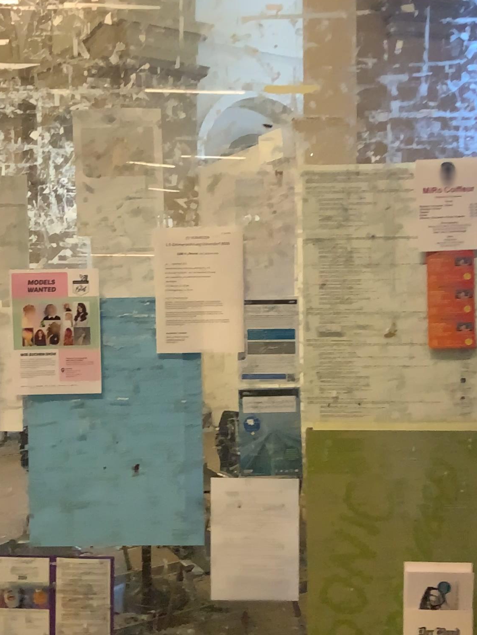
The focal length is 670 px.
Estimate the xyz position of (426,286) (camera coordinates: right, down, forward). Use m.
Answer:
(0.44, -0.07, 1.58)

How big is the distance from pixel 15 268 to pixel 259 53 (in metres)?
0.78

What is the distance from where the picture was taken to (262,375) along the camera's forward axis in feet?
5.27

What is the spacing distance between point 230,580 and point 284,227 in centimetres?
87

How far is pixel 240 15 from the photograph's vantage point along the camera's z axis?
1.57 m

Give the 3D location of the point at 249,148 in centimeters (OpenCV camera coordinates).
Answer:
(3, -40, 159)

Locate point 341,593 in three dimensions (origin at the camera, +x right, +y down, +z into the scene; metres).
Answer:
(0.25, 0.66, 1.63)

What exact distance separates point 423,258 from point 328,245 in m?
0.22

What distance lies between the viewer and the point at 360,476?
63.8 inches

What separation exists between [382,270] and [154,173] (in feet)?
1.94

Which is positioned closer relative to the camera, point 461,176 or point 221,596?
point 461,176

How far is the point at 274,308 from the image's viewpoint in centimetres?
159

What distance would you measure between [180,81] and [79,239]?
447mm

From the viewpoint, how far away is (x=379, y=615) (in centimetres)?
163

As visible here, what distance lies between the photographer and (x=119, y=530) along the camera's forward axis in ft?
5.36

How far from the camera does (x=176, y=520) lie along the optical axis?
163 centimetres

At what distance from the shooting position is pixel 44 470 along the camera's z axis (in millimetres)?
1636

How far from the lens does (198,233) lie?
1.57 metres

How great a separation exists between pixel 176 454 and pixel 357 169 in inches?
31.9
